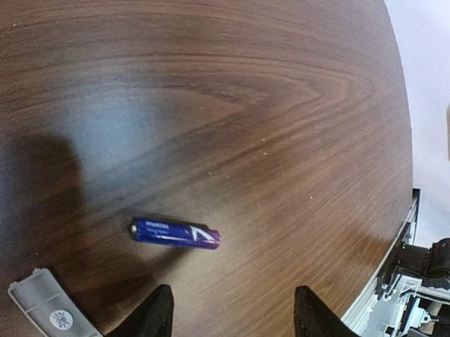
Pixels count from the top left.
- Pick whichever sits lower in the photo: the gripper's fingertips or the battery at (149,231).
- the gripper's fingertips
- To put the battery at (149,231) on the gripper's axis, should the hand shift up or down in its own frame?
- up
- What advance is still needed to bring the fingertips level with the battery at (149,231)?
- roughly 1.2 cm
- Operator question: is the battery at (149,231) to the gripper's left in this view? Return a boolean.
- true
